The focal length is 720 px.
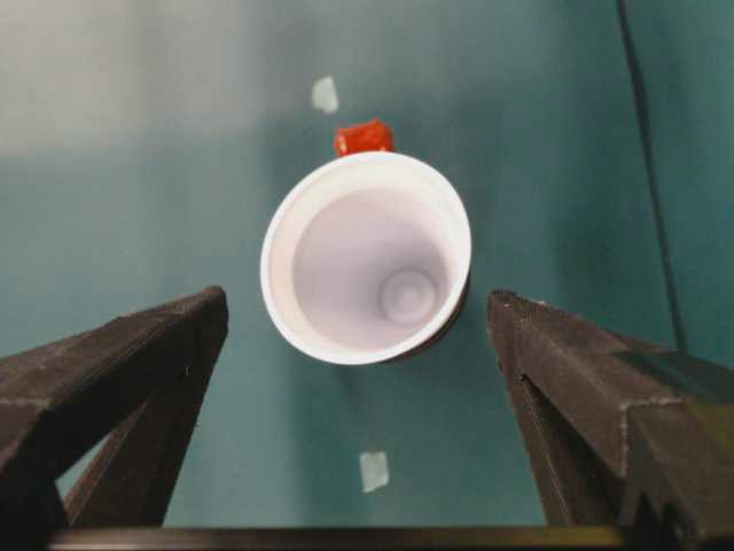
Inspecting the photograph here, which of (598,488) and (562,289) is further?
(562,289)

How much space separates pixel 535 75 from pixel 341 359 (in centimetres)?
18.7

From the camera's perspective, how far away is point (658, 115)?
34.2cm

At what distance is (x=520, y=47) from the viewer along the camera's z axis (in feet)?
1.14

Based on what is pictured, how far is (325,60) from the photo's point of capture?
0.35 metres

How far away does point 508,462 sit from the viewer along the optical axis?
0.33 metres

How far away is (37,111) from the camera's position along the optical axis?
35.0cm

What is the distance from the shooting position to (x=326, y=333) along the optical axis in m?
0.28

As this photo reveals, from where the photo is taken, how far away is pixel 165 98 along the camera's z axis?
34.9 cm

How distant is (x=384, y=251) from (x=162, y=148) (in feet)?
0.41

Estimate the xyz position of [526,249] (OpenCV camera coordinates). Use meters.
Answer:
(0.068, -0.028, 0.337)

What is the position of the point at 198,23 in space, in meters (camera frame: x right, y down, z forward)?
(-0.090, -0.141, 0.352)

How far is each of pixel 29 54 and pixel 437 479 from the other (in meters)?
0.29

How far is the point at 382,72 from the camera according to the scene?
347 mm

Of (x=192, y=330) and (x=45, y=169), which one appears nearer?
(x=192, y=330)

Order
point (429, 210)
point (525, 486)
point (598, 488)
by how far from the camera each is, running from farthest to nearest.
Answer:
point (525, 486) > point (429, 210) > point (598, 488)

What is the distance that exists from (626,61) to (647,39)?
0.01 metres

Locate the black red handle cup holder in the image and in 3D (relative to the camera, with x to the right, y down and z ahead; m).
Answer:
(365, 139), at (-0.006, -0.066, 0.279)
